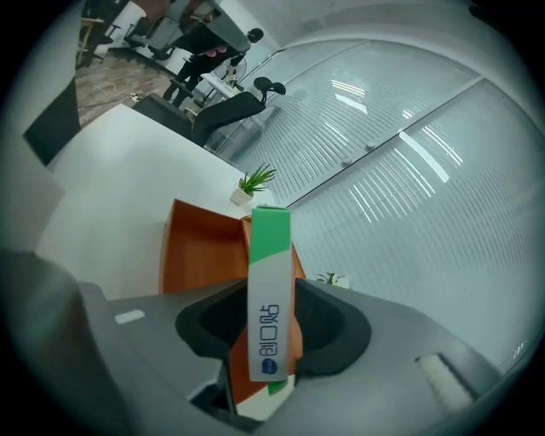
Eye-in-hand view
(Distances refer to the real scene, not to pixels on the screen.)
I want to know how far the point at [161, 173] is from the point at [370, 174].
Answer: 0.578 metres
Not the pixel distance, the real one: how far is the point at [347, 128] from the point at [237, 133]?
Answer: 1.110 metres
Quick one: depth of the point at [237, 133]?
Answer: 1.169 metres
